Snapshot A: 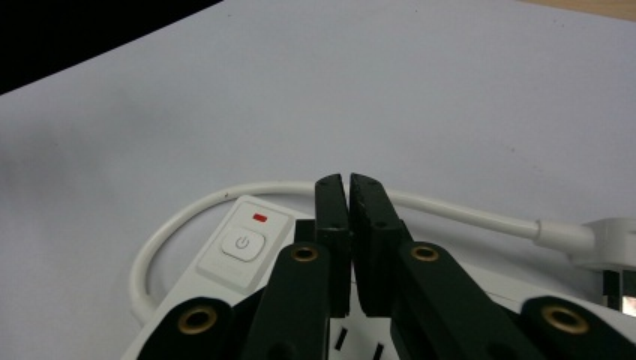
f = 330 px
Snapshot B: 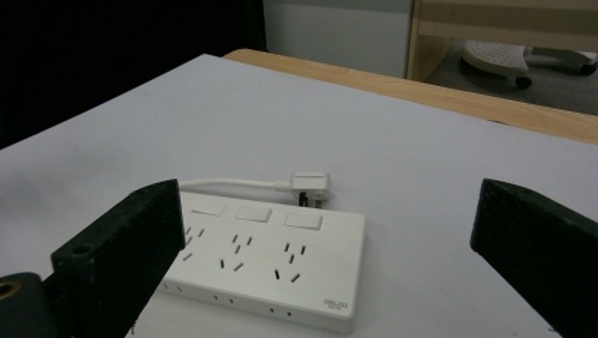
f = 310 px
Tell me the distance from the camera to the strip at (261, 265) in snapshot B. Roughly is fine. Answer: Estimated at 22 centimetres.
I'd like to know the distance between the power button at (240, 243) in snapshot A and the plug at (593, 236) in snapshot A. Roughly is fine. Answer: About 13 centimetres, straight-line.
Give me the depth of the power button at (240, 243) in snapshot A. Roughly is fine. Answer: I'd say 13 centimetres.
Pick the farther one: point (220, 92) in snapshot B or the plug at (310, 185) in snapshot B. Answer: I think point (220, 92) in snapshot B.
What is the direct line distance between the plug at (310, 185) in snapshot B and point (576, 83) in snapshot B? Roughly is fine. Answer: Approximately 178 centimetres.
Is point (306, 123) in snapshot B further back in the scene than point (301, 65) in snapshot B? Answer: no
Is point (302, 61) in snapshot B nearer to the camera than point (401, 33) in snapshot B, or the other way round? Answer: Point (302, 61) in snapshot B.
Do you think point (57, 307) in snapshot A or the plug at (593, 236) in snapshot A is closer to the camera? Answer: The plug at (593, 236) in snapshot A, it seems.
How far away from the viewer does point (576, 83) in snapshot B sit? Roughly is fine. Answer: Estimated at 143 centimetres.
